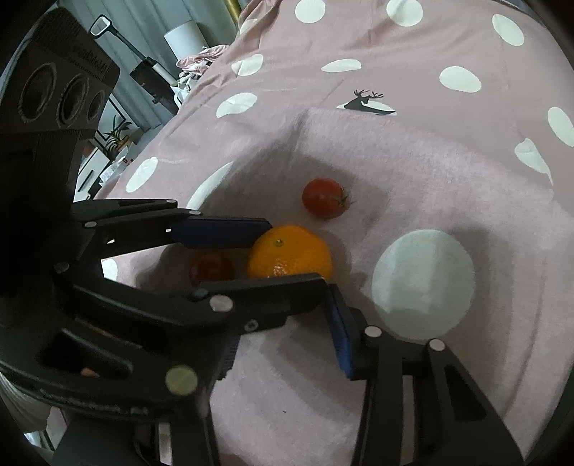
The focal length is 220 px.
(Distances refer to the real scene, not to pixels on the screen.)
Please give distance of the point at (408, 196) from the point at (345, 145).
~0.064 m
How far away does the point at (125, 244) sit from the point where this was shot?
~0.092 m
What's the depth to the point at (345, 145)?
~0.162 m
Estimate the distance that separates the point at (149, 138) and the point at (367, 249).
~2.138 m
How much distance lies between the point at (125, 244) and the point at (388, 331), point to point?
~0.150 m
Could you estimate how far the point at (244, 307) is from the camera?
~0.067 m
